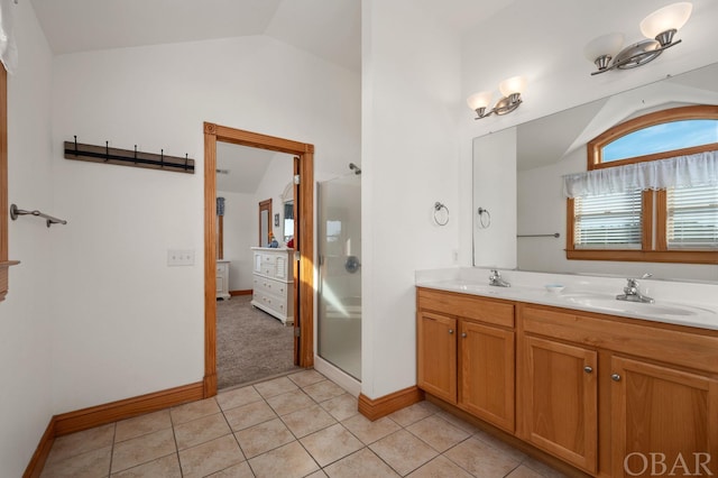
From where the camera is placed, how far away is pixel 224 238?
22.4 feet

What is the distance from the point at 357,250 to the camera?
264 centimetres

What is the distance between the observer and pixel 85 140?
2.02 metres

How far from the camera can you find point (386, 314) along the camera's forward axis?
7.23 ft

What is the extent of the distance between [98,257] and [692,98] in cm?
353

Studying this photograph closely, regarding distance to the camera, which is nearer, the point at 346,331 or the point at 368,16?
the point at 368,16

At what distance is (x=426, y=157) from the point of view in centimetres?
244

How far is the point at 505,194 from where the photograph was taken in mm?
2391

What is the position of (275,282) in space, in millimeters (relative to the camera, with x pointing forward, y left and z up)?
(4789, 1272, -657)

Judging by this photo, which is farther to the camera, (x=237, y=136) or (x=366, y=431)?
(x=237, y=136)

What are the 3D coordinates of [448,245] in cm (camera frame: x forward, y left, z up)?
(257, -73, -5)

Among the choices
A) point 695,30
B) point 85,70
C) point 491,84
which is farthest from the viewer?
point 491,84

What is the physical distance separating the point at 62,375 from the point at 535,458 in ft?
9.31

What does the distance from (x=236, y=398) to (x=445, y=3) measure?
341 cm

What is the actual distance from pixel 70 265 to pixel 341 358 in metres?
2.02

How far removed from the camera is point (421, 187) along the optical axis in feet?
7.85

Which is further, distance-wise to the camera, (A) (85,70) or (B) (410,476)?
(A) (85,70)

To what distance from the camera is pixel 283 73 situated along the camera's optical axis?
2799 mm

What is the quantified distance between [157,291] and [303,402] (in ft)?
4.37

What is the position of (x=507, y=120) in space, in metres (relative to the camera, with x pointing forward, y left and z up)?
(2.38, -1.13, 0.90)

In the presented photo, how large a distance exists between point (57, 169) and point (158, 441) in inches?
69.5

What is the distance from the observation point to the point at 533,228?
2209 mm

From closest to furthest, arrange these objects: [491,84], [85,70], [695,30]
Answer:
[695,30], [85,70], [491,84]
